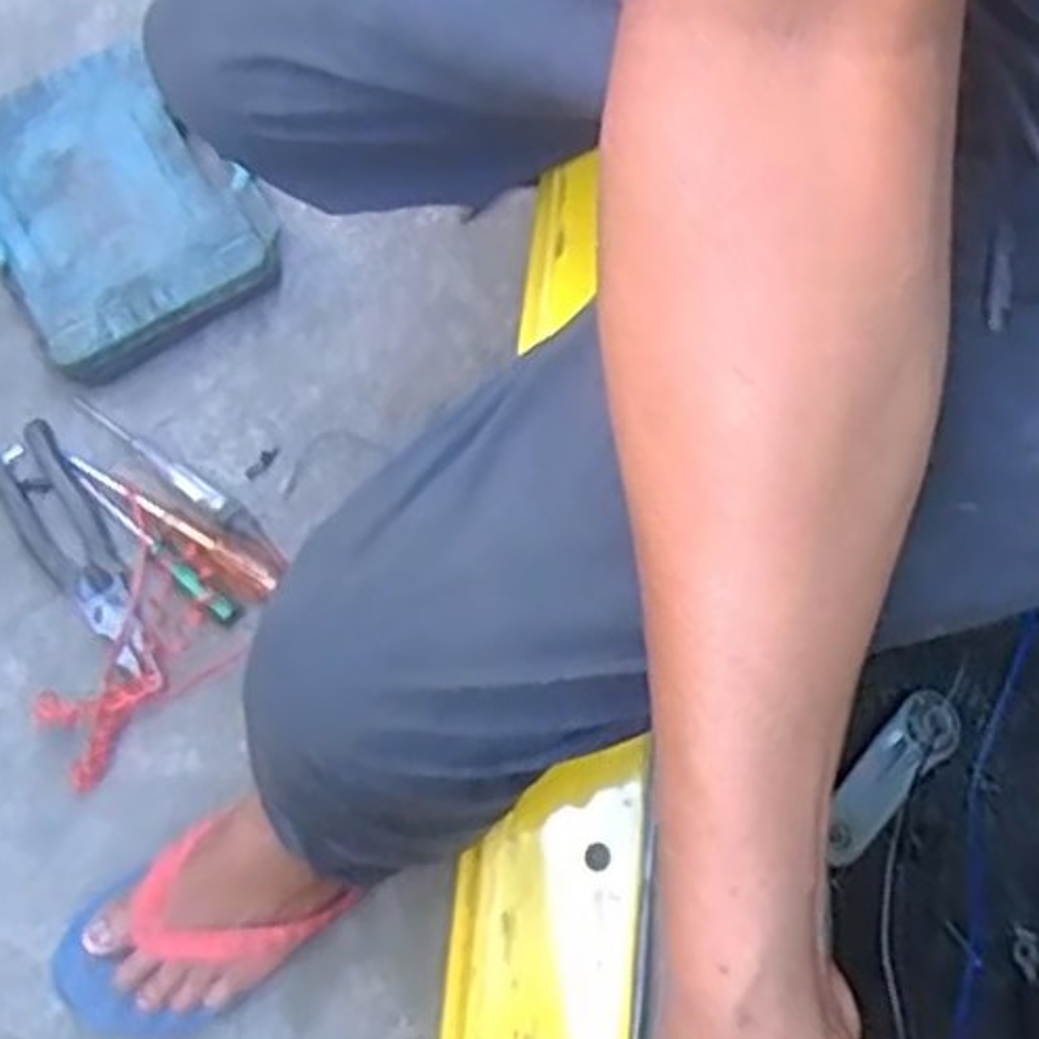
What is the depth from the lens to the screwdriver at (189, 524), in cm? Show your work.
Edges: (70, 461), (279, 580)
True span across the view ≈ 17.0 cm
Span in pixels = √((279 - 70)² + (580 - 461)²) = 241 px
Focal length ≈ 1280 px
Distance from the camera = focal length × true span / span in pixels = 1280 × 17.0 / 241 = 90.3 cm
